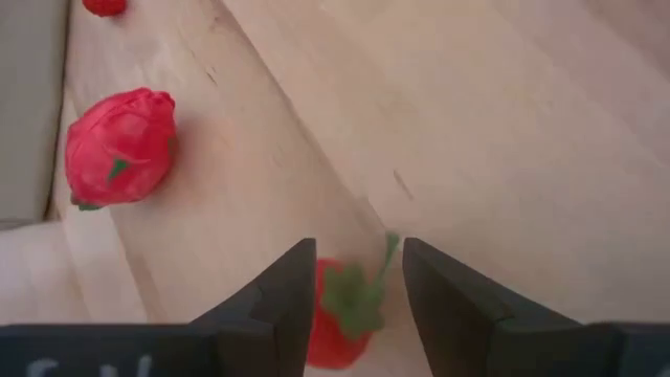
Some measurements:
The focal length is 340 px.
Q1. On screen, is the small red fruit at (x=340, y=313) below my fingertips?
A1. Yes.

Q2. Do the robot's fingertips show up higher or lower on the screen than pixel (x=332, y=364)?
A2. Higher.

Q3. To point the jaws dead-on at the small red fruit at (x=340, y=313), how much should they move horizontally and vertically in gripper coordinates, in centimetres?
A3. 0.7 cm to the left, 3.7 cm down.

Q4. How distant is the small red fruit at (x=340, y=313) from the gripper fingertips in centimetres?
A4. 4.0 cm.

